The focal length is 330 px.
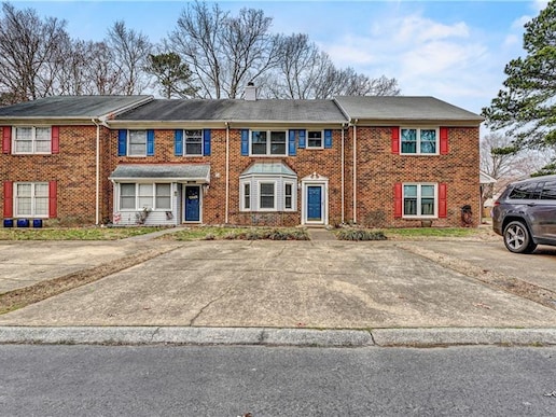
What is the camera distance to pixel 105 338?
2.94 meters

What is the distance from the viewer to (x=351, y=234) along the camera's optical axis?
10.6 meters

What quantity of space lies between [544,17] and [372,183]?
36.2 ft

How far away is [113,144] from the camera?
1584 cm

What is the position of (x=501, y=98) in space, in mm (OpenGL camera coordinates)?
(11188, 5526, -17134)

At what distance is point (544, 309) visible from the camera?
384cm

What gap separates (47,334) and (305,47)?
3122 cm

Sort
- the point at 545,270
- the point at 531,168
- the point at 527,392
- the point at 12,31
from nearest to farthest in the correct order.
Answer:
the point at 527,392 → the point at 545,270 → the point at 12,31 → the point at 531,168

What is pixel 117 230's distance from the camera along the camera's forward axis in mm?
13295

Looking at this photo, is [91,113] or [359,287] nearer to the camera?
[359,287]

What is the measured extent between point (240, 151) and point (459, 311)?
1357 cm

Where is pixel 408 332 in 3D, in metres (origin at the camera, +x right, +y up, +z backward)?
(1.21, -1.15, -3.11)

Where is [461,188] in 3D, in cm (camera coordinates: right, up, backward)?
(866, 97, -1603)

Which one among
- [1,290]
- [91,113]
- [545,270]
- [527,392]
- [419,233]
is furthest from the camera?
[91,113]

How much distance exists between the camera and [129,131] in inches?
630

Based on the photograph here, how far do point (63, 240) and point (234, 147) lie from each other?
8.75 metres

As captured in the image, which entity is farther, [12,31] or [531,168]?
[531,168]

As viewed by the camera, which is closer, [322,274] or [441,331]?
[441,331]

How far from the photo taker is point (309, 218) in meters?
16.0

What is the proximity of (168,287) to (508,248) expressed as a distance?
25.9 feet

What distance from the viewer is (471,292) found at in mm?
4507

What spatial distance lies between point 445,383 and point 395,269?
3.67 meters

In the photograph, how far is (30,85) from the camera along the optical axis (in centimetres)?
2390
